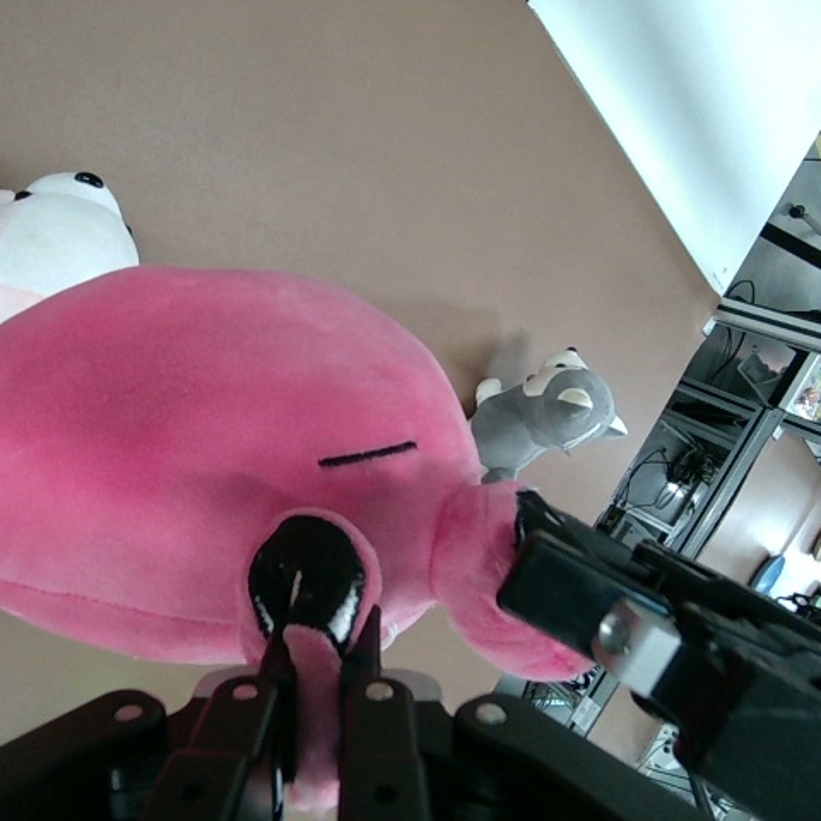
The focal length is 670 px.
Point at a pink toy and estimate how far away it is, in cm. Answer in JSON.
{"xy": [137, 452], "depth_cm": 17.4}
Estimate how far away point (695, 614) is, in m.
0.20
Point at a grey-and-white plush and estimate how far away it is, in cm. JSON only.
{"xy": [563, 406], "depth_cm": 78.3}
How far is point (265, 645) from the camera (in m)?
0.14
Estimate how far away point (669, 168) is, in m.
0.95
